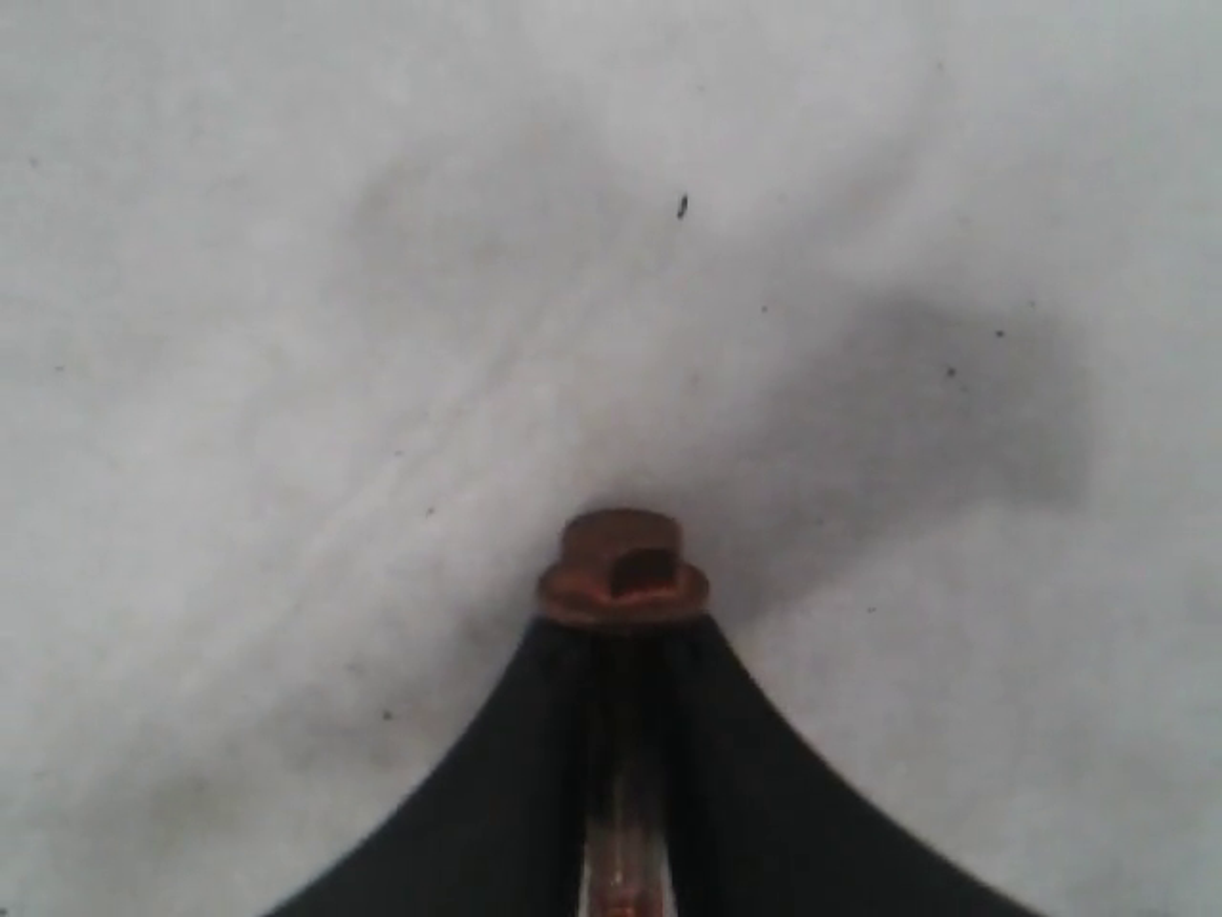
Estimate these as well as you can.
(1) Would you mind estimating how wide the copper bolt seen at [623, 568] is?
Solution: I'd say 18 mm.
